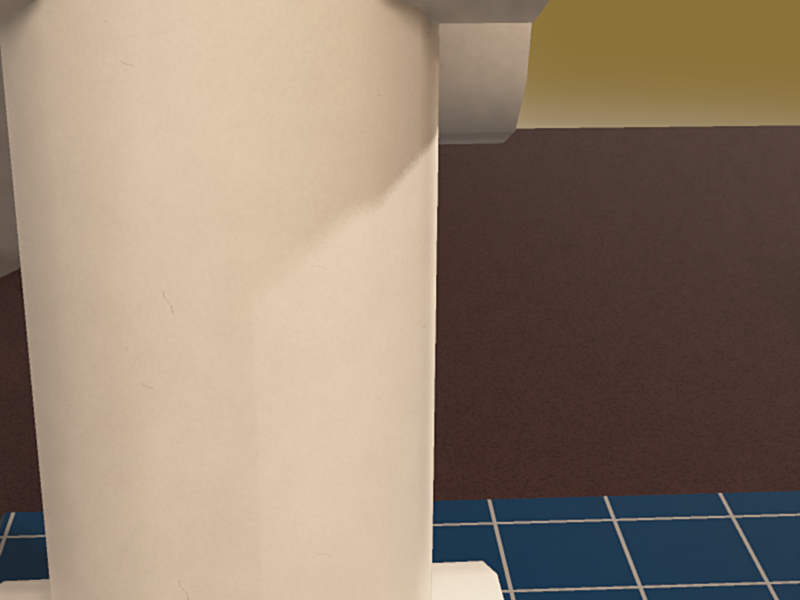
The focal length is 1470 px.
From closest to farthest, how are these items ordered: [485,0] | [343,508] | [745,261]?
[485,0], [343,508], [745,261]

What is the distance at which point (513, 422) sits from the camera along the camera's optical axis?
9.129ft

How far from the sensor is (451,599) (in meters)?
0.312

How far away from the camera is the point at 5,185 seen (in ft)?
11.204

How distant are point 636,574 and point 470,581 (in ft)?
0.902

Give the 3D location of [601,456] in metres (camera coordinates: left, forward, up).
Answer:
(-0.365, 2.660, -0.283)

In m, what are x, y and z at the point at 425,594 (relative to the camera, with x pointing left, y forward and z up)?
(-0.005, 0.299, -0.060)

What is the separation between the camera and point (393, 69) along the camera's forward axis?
24.4cm

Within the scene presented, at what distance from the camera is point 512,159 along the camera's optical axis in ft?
14.340

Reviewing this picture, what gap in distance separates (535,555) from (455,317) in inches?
104.89

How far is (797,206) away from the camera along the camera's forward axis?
156.82 inches

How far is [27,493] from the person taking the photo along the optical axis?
8.276ft

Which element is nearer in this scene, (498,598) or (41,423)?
(41,423)

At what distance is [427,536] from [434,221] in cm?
6.6

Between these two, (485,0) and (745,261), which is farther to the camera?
(745,261)

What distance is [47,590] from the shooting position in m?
0.317

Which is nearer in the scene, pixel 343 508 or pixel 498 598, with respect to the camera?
pixel 343 508

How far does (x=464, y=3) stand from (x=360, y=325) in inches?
2.25

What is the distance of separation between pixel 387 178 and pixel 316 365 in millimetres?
34

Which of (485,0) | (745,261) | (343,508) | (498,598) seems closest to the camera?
(485,0)

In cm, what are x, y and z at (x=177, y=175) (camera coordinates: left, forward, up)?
(3.5, 23.4, 2.0)

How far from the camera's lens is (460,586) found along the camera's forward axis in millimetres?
316

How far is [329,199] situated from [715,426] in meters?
2.616
